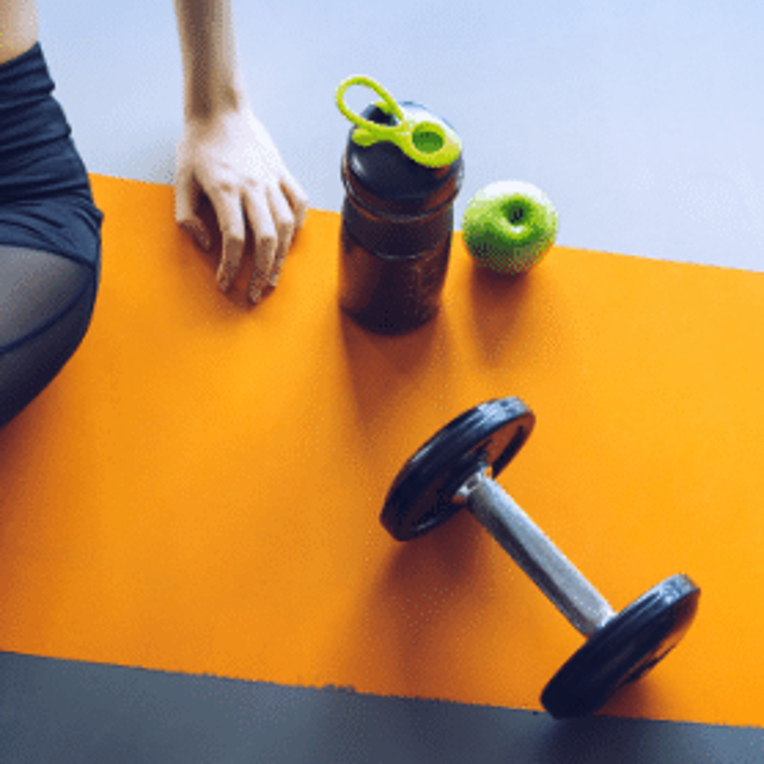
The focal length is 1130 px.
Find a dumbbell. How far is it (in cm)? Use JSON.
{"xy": [540, 559], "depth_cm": 82.1}
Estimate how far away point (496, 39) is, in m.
1.193
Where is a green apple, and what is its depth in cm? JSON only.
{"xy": [509, 226], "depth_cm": 96.3}
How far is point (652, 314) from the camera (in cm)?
99.9
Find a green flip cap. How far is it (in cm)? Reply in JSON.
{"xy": [402, 130], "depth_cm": 79.0}
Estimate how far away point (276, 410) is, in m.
0.955
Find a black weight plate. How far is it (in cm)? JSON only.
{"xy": [622, 649], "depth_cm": 75.6}
